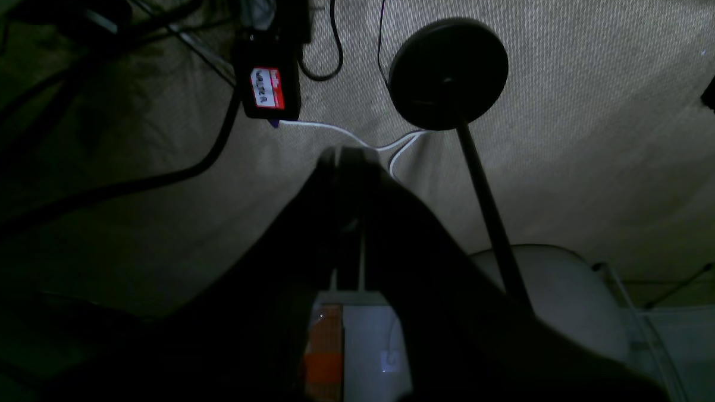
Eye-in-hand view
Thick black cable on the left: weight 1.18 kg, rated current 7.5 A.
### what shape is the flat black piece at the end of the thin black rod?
Round, like a disc

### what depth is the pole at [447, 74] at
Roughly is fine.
59cm.

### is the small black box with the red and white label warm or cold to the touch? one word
Unknown

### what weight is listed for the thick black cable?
The thick black cable is listed at 1.18 kg.

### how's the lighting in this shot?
Dim, with dark shadowy areas

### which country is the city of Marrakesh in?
Morocco

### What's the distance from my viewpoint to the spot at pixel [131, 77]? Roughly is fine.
61cm.

